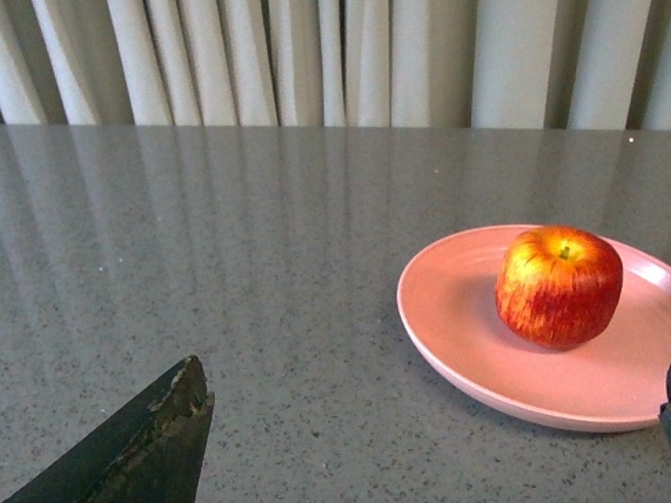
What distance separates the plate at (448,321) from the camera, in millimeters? Close to 346 millimeters.
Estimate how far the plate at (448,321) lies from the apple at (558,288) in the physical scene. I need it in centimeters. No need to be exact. Roughly 8 centimeters.
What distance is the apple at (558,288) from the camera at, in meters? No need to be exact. I'd say 0.29 meters.
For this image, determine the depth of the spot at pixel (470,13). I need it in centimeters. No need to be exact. Its depth is about 67 centimeters.
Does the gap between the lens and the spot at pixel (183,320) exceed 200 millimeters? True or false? True
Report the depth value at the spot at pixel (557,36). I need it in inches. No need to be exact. 26 inches from the camera.
